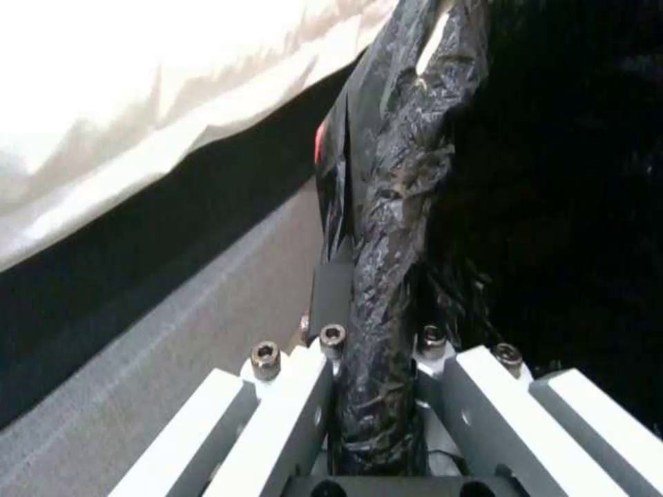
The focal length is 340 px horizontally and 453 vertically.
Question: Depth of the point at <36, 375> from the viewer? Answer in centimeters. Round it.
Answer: 29 cm.

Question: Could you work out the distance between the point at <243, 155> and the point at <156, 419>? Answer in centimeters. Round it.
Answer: 24 cm.

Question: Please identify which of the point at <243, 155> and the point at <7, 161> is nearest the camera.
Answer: The point at <7, 161>.

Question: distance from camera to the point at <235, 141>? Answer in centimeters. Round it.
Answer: 39 cm.

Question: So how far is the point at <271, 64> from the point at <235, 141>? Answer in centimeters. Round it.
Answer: 8 cm.

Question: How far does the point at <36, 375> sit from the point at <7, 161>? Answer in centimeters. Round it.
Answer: 16 cm.

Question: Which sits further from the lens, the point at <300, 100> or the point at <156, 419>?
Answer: The point at <300, 100>.

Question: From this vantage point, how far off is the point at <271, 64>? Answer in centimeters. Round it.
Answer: 35 cm.

